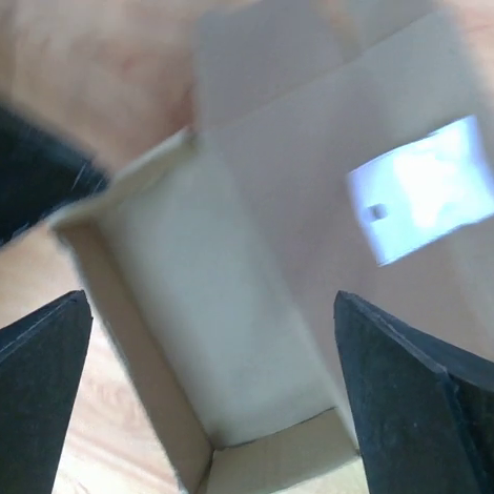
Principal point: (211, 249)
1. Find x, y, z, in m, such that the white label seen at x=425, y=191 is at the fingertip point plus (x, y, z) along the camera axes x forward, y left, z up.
(0.087, -0.118, 0.049)
